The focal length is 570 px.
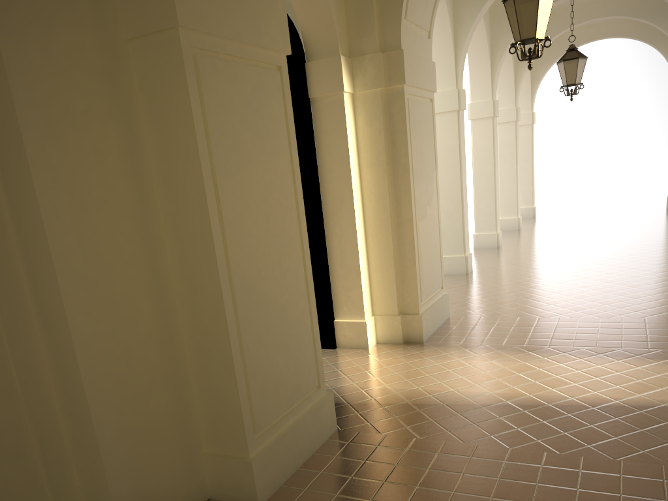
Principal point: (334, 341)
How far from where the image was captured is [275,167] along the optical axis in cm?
484

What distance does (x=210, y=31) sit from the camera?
3.98m

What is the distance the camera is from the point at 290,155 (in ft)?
16.7

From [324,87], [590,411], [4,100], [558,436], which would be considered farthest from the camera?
[324,87]

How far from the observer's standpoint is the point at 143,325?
4.15 metres

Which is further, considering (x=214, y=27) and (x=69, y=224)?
(x=214, y=27)

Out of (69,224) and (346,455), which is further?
(346,455)

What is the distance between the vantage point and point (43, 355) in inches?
148

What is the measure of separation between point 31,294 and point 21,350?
1.19 feet

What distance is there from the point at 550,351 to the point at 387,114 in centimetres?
388

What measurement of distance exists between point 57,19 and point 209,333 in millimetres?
2229

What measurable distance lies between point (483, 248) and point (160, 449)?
14001 millimetres

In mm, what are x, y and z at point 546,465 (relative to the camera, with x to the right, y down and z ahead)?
(1794, 1046, 4826)

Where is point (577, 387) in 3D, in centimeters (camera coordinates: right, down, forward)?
(269, 51, 631)

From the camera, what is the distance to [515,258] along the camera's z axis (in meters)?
14.5

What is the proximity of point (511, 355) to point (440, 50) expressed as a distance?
302 inches

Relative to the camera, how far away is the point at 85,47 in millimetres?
3635

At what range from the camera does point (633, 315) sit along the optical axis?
28.5 feet

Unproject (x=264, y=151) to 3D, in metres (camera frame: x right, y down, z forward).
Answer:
(-0.57, -1.56, 4.68)

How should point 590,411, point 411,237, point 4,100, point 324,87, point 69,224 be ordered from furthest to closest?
point 411,237
point 324,87
point 590,411
point 69,224
point 4,100

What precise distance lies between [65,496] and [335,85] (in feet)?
19.7

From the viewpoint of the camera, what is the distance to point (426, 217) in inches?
339

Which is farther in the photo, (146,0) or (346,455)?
(346,455)
